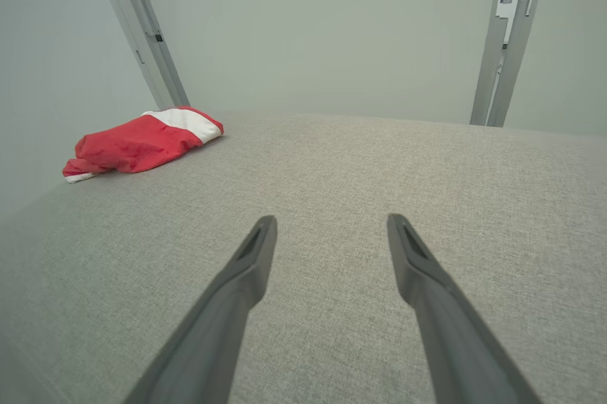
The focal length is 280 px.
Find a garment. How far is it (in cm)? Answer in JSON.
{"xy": [139, 145], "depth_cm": 38.2}
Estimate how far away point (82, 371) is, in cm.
19.9
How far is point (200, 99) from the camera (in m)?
1.02
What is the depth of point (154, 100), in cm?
91.2
